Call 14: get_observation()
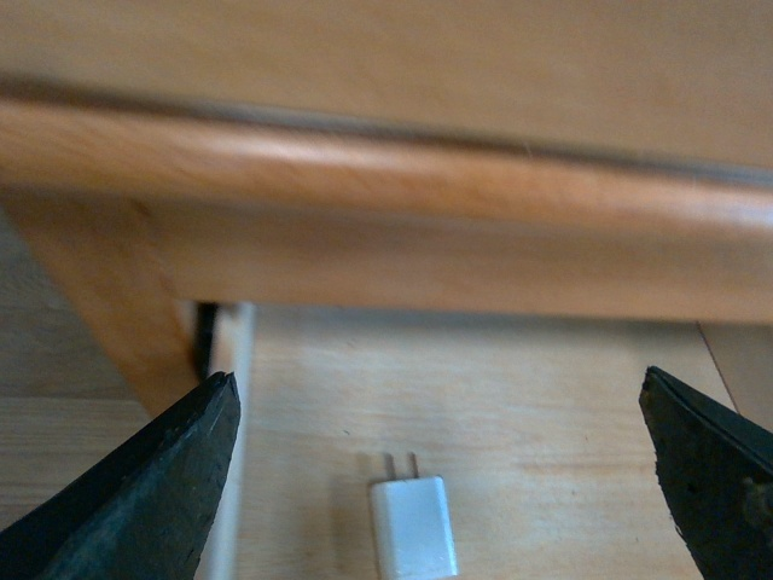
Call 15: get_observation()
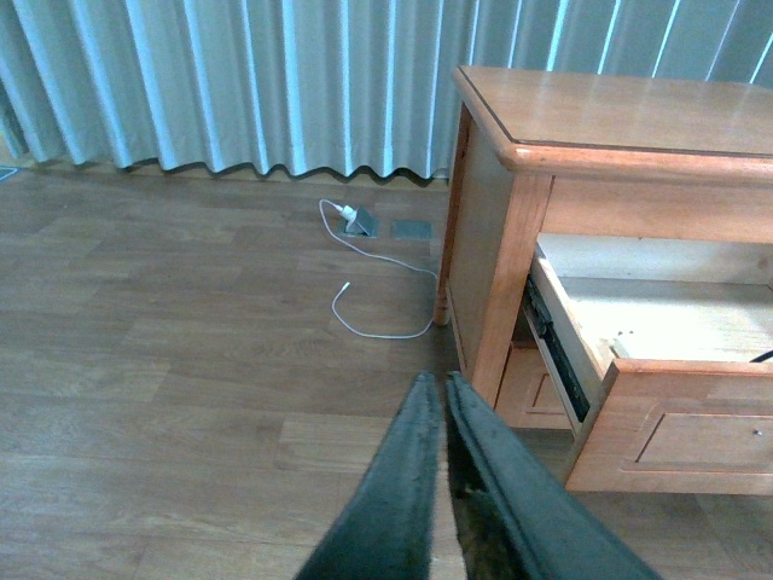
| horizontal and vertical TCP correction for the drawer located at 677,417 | Right by 203 mm, then down by 185 mm |
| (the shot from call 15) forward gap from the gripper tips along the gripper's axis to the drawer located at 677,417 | 180 mm |
